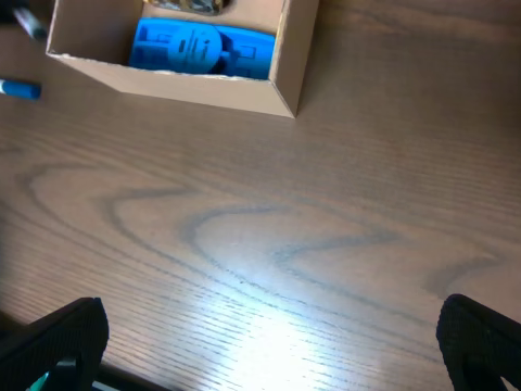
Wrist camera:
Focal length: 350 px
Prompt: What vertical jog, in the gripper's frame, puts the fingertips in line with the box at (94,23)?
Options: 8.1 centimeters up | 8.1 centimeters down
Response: 8.1 centimeters up

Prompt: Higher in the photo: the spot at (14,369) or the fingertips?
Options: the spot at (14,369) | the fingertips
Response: the fingertips

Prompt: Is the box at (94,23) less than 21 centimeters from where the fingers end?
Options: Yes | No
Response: No

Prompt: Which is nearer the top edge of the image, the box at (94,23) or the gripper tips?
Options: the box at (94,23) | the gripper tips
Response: the box at (94,23)

